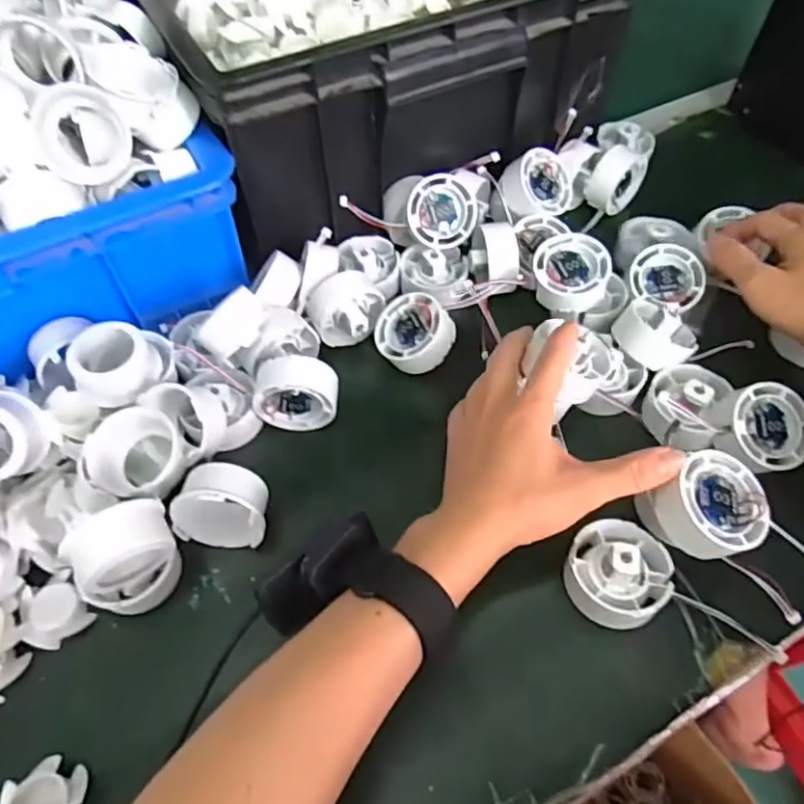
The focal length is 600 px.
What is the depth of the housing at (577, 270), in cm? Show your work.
Endpoints: (570, 232), (570, 317)
Physical span ≈ 6.3 cm
Apparent span = 317 − 232 = 85 px
Depth = focal length × physical span ÷ apparent span = 600 × 6.3 ÷ 85 = 44.5 cm
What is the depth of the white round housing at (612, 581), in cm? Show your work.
Endpoints: (562, 572), (674, 572)
Physical span ≈ 6.2 cm
Apparent span = 674 − 562 = 112 px
Depth = focal length × physical span ÷ apparent span = 600 × 6.2 ÷ 112 = 33.2 cm
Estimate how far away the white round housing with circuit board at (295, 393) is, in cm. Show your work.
Endpoints: (253, 393), (338, 393)
Physical span ≈ 5.8 cm
Apparent span = 338 − 253 = 85 px
Depth = focal length × physical span ÷ apparent span = 600 × 5.8 ÷ 85 = 40.9 cm
